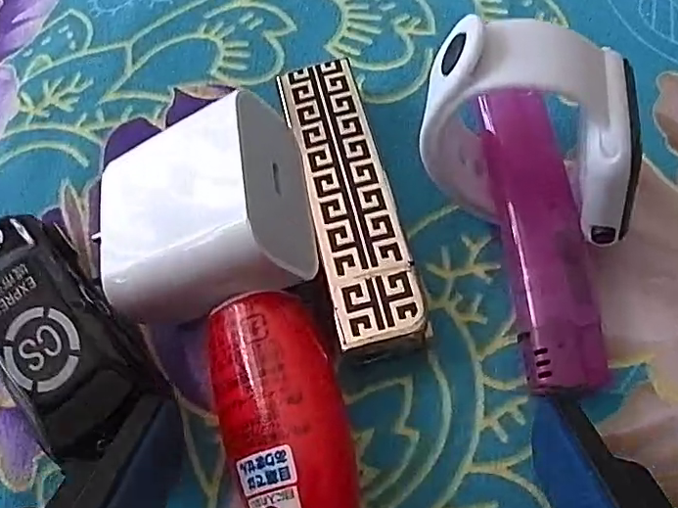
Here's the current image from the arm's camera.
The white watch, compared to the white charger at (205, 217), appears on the right side in the image.
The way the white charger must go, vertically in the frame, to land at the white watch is up.
